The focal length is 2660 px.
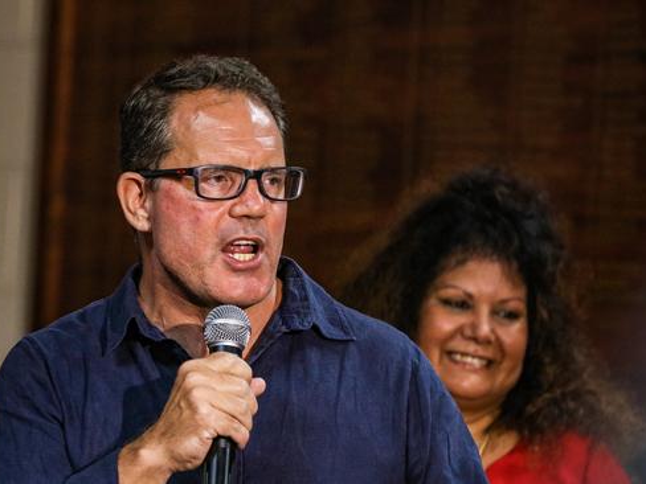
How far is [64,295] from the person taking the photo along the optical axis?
28.7ft

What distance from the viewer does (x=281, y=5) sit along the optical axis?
8.33 metres

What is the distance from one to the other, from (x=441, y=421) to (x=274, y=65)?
465 cm

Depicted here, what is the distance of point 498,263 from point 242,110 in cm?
229

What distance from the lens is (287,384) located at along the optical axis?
375 centimetres

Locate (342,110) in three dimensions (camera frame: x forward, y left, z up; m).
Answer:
(8.20, -0.06, 0.41)

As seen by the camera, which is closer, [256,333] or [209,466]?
[209,466]

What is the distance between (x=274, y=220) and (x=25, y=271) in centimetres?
514

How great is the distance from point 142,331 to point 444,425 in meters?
0.45

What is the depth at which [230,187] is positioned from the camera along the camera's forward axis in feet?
12.1

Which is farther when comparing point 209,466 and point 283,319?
point 283,319

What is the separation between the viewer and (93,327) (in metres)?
3.84

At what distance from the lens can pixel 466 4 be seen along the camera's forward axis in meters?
7.94

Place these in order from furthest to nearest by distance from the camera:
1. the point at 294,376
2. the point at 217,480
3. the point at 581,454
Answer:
the point at 581,454, the point at 294,376, the point at 217,480

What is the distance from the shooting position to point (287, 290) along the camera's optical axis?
12.8 feet

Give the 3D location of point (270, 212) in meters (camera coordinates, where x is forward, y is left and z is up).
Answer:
(3.68, 0.07, 0.04)

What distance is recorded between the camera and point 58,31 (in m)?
8.68

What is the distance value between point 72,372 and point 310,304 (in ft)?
1.28

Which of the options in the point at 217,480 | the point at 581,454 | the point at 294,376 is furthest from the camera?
the point at 581,454

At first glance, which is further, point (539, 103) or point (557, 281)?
point (539, 103)

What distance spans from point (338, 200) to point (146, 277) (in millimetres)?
4233

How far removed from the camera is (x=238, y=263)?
365cm

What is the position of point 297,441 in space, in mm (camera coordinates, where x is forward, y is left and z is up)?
(3674, 36, -275)
